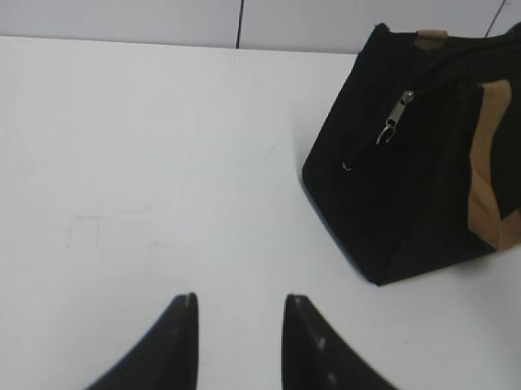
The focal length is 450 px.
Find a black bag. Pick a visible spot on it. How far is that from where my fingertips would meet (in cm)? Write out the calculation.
Where the fingertips would meet: pixel (242, 329), depth ≈ 12.0 cm
Black bag: pixel (413, 170), depth ≈ 35.3 cm
Forward = object depth − fingertip depth = 35.3 − 12.0 = 23.3 cm
Right of the fingertips ≈ 13.8 cm
Down from the fingertips ≈ -6.2 cm
Distance = √(forward² + right² + down²) = √(23.3² + 13.8² + (-6.2)²) = 27.8 cm
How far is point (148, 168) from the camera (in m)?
0.516
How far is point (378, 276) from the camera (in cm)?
41.1
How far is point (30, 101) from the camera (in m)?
0.589
